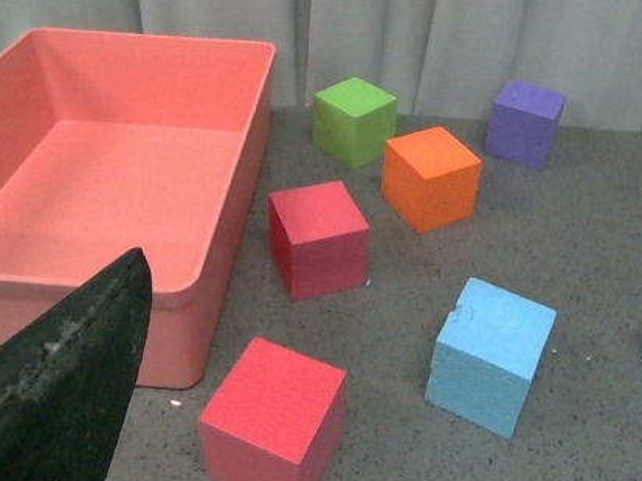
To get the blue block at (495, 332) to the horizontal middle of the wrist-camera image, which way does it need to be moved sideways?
left

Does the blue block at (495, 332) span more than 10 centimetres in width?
no

